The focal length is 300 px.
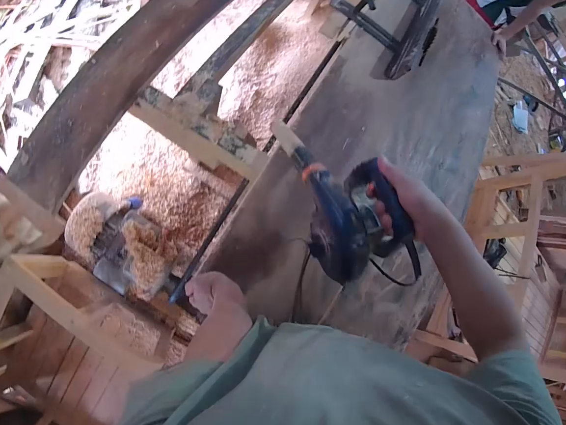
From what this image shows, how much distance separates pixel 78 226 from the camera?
0.833 metres

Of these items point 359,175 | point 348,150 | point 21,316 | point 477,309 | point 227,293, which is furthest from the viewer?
point 21,316

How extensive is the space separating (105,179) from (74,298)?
0.514 m

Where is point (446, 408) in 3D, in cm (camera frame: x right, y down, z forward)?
(15.6, 17.8, 20.4)

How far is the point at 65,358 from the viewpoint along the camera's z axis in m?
0.917

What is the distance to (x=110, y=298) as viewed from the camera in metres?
1.028

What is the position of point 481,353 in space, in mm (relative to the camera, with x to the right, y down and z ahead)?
(280, 192, 317)

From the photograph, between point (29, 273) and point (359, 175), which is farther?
point (29, 273)

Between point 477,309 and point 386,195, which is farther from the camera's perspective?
point 386,195

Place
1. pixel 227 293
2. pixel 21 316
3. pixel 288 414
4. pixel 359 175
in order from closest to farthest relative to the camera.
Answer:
1. pixel 288 414
2. pixel 359 175
3. pixel 227 293
4. pixel 21 316

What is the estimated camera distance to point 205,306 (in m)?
0.583

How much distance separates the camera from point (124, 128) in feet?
3.835

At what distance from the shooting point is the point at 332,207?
0.458 metres

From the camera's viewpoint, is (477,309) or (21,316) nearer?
(477,309)

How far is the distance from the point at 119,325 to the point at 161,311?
0.618ft

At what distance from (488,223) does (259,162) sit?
1.451 metres

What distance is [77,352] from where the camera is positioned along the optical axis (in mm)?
931

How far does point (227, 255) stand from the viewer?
0.632 meters

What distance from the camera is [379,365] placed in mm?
309

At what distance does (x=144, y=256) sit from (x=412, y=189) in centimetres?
76.8

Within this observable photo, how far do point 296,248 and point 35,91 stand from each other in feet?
4.726

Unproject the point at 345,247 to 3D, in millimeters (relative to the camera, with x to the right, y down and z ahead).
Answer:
(96, 53, 453)

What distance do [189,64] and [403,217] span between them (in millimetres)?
1309
